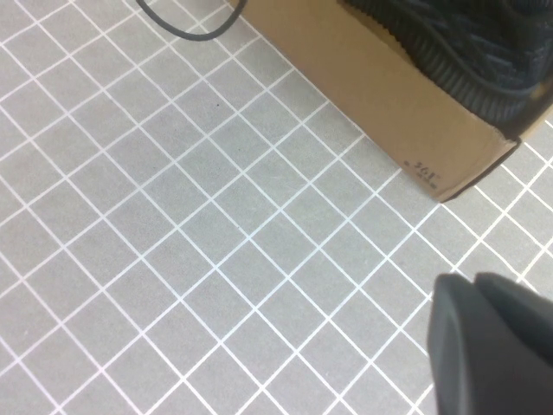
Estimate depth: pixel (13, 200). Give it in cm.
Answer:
around 43.4 cm
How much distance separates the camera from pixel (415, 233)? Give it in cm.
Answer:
around 47.8 cm
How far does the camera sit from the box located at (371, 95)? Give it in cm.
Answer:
around 46.1 cm
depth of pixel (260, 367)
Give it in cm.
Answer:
around 41.5 cm
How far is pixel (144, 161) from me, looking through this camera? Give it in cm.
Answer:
around 46.4 cm
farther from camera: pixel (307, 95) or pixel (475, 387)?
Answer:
pixel (307, 95)
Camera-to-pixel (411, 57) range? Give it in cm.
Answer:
around 40.0 cm
